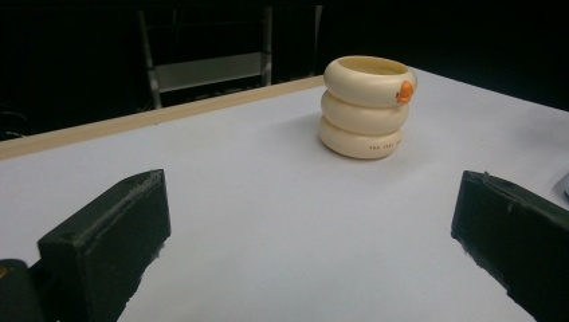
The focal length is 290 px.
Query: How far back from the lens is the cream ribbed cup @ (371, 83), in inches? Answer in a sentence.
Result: The camera sees the cream ribbed cup @ (371, 83) at a depth of 11.5in.
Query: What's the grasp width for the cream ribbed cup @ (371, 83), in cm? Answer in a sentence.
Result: The cream ribbed cup @ (371, 83) has a width of 9.8cm.
